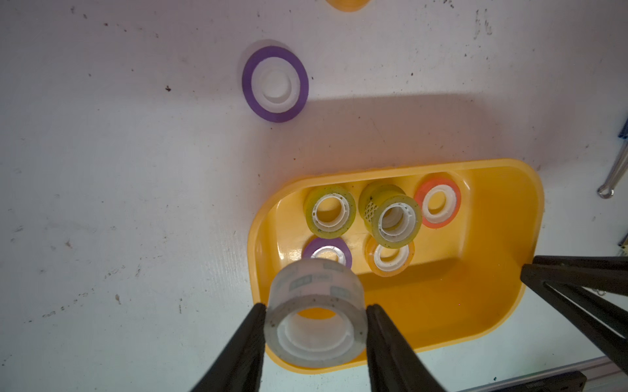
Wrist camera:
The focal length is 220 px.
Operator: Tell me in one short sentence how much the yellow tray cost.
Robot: The photo doesn't show what the tray cost, so I can't tell.
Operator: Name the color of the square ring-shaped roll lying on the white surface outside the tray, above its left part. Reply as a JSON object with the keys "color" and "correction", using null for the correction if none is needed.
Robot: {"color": "purple", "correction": "The roll is round, not square."}
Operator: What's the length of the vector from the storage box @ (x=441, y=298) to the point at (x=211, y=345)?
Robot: The distance of the storage box @ (x=441, y=298) from the point at (x=211, y=345) is about 26.1 cm.
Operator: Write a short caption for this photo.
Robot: Gripper holding a roll above a tray
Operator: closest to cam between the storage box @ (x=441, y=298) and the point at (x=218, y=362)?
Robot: Of the storage box @ (x=441, y=298) and the point at (x=218, y=362), the camera is closer to the point at (x=218, y=362).
